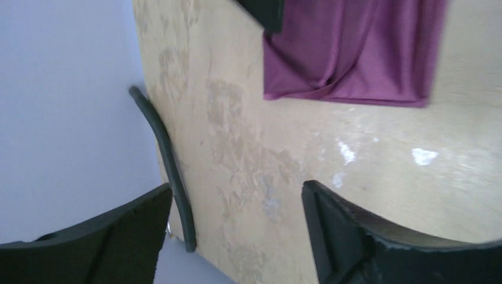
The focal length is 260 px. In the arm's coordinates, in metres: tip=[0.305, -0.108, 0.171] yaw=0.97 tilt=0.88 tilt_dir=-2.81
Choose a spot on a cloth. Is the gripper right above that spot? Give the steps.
Cloth: at (351, 54)
Spot straight below the gripper: (357, 130)
Error right in the picture: about -0.013 m
Error up in the picture: about 0.072 m
Picture right, in the arm's axes = (cos(yaw), sin(yaw)) = (cos(0.97), sin(0.97)) = (0.565, 0.825)
Picture up, in the arm's axes = (-sin(yaw), cos(yaw)) = (-0.825, 0.565)
Move = error right * picture right + error up * picture up = -0.013 * (0.565, 0.825) + 0.072 * (-0.825, 0.565) = (-0.067, 0.030) m
Target = tip + move = (0.305, -0.108) + (-0.067, 0.030) = (0.238, -0.078) m
Distance to move = sqrt((-0.067)^2 + 0.030^2) = 0.073 m
Lined up (within 0.02 m)? 0.073 >= 0.02, so no
